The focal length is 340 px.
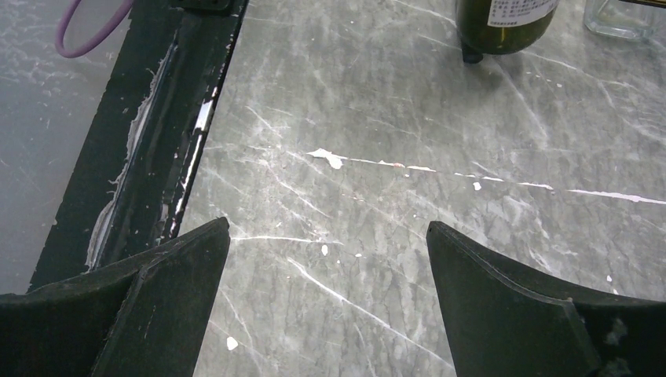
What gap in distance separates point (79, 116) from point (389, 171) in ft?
1.040

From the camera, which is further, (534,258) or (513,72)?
(513,72)

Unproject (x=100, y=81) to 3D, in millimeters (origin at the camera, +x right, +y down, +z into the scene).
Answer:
(-251, -111, 354)

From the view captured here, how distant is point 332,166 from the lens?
31.1 centimetres

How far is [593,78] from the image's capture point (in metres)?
0.314

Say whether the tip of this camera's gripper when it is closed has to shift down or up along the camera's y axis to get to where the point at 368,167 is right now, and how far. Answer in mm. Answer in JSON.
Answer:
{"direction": "up", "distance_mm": 36}

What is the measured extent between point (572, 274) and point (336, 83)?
263mm

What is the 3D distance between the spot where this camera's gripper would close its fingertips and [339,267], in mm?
145

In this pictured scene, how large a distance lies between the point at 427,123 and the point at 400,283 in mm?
145

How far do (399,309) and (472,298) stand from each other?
0.188 metres

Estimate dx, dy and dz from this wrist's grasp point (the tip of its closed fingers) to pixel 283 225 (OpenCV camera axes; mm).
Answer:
(-43, 15, 150)

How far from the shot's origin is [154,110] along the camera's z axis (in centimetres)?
34.0

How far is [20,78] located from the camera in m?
0.364

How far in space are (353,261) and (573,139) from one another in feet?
0.729

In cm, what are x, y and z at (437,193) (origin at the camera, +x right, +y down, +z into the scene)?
(8.5, 0.6, 29.6)

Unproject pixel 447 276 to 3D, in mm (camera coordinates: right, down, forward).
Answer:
(38, 32, 121)

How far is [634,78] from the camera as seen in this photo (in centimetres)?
31.0

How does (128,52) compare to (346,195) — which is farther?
(128,52)

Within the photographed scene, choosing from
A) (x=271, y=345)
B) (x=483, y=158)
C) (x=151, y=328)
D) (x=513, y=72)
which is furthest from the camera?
(x=513, y=72)

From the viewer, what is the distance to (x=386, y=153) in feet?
1.018

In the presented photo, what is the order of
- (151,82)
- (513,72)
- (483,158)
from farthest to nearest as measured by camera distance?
(151,82) > (513,72) > (483,158)

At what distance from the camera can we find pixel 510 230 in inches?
11.13

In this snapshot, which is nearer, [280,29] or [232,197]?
[232,197]

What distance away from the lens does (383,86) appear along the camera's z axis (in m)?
0.329

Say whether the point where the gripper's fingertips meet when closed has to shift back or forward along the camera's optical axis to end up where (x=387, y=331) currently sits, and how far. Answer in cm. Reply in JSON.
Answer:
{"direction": "forward", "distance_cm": 12.0}

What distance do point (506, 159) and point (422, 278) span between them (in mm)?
129

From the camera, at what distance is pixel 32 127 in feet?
1.132
